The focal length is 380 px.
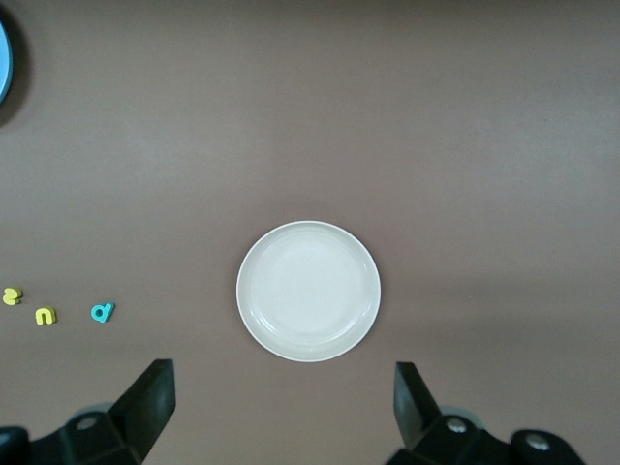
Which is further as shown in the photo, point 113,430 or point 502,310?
point 502,310

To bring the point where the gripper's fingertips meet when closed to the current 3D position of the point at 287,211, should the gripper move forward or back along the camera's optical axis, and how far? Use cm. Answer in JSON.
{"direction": "forward", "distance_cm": 36.5}

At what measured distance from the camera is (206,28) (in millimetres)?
511

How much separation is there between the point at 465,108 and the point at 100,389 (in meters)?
0.67

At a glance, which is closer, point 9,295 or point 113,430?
point 113,430

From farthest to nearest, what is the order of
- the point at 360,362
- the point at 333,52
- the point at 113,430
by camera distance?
the point at 360,362
the point at 333,52
the point at 113,430

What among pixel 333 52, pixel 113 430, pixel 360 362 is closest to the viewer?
pixel 113 430

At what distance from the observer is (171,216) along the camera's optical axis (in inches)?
21.00

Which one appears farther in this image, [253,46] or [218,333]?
[218,333]

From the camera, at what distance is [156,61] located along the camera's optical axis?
20.32 inches

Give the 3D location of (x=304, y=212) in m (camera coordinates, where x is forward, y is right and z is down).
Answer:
(0.528, -0.011, -0.030)

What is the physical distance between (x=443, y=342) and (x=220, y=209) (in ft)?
1.22

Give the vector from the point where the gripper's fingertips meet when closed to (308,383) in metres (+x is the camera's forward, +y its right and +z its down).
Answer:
(0.384, 0.005, 0.159)

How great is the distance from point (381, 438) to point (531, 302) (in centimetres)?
29.3

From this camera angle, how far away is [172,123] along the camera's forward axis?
523 millimetres

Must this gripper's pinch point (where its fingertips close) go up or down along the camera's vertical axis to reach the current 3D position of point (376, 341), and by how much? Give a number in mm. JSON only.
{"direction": "down", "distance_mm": 95}

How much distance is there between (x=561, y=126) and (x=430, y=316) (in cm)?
31.7

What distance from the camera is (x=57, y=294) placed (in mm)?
548

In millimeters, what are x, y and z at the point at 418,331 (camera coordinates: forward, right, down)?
(536, 151, 140)

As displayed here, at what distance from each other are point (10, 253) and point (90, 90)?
26.6cm

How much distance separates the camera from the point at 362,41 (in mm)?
507

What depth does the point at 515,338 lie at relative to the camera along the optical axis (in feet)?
1.75

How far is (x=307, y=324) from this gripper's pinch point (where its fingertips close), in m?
0.38

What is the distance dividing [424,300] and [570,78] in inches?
14.19

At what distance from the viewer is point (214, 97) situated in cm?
51.8

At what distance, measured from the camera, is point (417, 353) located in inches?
21.21

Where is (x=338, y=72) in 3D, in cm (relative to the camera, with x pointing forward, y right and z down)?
(51.1, 3.6, -22.1)
